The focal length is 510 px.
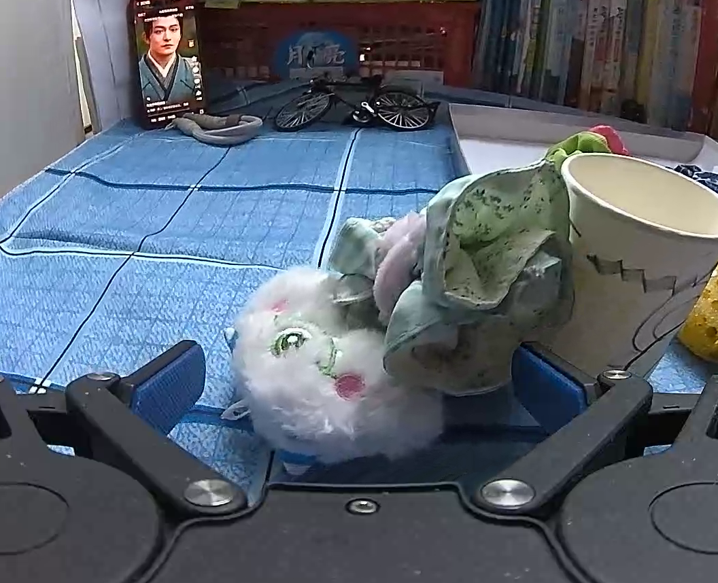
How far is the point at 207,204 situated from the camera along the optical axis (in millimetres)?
341

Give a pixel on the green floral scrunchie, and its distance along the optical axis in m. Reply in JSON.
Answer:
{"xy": [481, 270], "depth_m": 0.148}

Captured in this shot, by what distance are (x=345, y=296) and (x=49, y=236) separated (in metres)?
0.229

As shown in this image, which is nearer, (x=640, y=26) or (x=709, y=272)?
(x=709, y=272)

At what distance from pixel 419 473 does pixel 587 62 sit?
605 mm

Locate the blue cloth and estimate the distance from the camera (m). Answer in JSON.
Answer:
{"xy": [92, 237], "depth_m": 0.290}

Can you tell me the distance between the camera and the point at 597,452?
0.072 m

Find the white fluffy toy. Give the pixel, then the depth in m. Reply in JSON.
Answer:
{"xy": [329, 373], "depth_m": 0.164}

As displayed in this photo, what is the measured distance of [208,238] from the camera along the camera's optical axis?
30.3 cm

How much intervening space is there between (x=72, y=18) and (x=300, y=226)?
33.1 centimetres

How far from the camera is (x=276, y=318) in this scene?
184 mm

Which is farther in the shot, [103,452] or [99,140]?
[99,140]

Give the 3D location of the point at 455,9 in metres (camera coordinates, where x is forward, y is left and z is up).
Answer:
(0.505, -0.111, 0.316)

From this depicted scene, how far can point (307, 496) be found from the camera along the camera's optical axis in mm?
64

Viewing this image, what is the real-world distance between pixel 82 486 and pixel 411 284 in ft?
0.382

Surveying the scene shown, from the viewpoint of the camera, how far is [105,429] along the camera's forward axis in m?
0.076

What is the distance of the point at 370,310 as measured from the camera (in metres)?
0.178

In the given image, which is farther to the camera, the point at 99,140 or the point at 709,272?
the point at 99,140

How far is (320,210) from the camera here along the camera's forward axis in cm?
33.4

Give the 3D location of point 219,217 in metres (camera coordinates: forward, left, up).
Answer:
(0.325, 0.092, 0.047)
